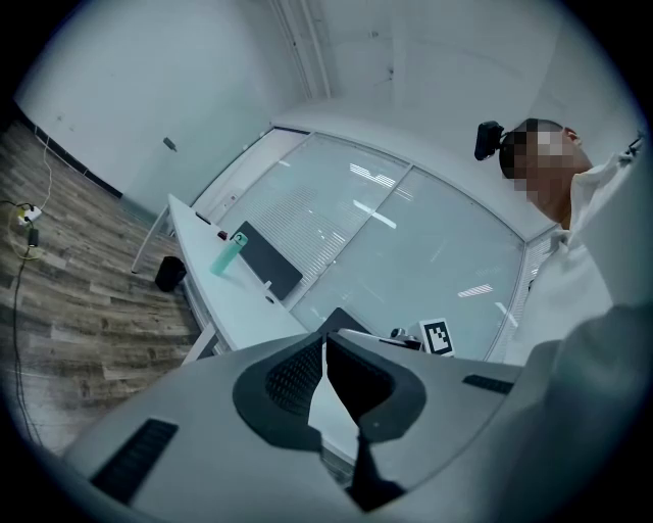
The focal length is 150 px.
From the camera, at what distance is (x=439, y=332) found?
19.8 cm

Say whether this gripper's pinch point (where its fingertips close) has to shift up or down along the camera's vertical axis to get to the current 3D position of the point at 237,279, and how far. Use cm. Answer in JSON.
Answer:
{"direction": "down", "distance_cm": 6.1}

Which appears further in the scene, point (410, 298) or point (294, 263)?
point (294, 263)

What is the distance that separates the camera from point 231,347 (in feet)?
1.276

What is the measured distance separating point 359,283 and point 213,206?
9.303 ft

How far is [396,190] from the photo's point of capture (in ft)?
3.772

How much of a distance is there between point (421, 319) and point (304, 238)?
98.5 cm

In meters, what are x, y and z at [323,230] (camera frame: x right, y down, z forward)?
(-0.014, -0.220, 1.160)

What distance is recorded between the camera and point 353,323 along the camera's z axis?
34.33 inches

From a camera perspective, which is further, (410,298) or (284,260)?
(284,260)

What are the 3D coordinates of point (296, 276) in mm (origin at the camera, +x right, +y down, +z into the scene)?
(-203, 119, 1051)

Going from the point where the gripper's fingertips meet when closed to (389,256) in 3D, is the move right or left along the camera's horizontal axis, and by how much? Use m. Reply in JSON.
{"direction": "right", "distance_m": 0.419}

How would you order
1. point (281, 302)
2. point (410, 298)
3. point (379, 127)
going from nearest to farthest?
point (410, 298) → point (281, 302) → point (379, 127)

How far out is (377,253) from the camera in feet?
3.340

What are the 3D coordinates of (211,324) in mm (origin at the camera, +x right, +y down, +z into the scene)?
(-403, 231, 450)

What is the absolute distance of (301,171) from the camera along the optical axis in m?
1.440

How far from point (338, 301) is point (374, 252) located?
1.350 feet

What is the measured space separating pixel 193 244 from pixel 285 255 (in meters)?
0.629

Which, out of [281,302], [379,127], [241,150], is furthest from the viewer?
[241,150]

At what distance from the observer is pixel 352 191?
1.230 meters

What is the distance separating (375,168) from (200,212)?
2.827 meters

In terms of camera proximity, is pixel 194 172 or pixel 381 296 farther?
pixel 194 172

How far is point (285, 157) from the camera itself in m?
1.582

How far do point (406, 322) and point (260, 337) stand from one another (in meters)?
0.812

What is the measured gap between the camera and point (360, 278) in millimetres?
989

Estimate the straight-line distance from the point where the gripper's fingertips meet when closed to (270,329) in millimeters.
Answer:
640

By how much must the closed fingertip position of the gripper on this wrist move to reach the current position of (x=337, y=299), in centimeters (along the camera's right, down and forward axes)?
(6.6, 21.0, 86.5)
